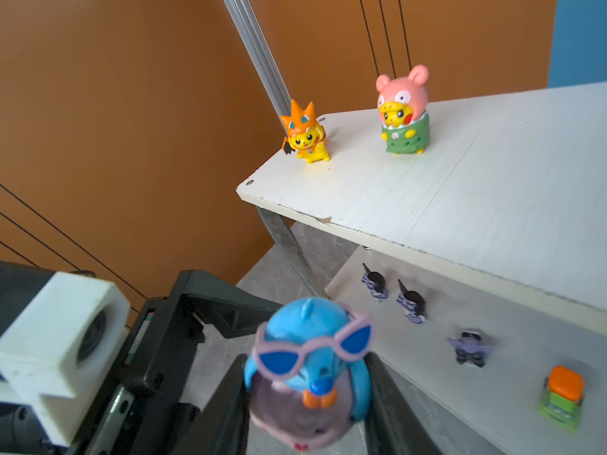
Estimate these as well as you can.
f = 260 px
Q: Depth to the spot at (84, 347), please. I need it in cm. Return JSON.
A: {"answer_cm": 9.7}
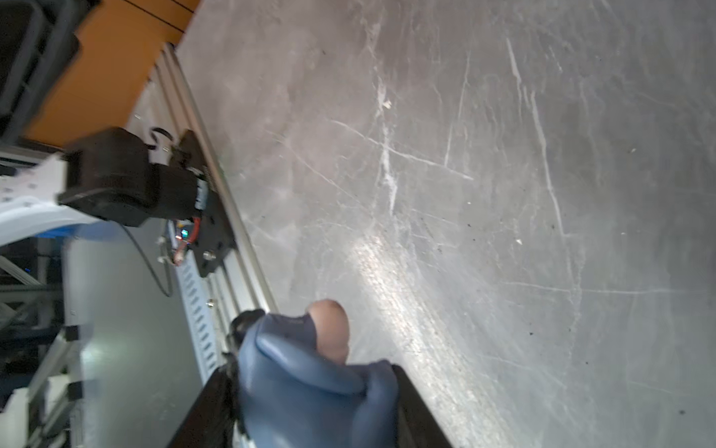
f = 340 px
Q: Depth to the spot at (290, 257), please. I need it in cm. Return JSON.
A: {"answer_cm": 32.6}
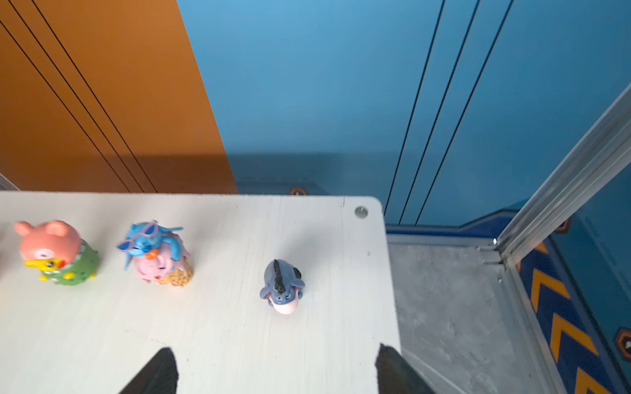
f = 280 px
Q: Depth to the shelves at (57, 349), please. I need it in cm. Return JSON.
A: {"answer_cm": 20.1}
